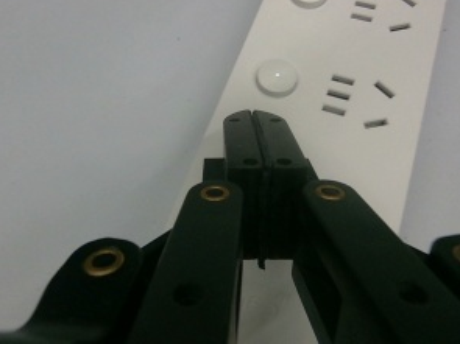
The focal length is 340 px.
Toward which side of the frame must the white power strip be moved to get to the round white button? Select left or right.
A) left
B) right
A)
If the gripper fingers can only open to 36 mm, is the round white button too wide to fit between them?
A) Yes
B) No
B)
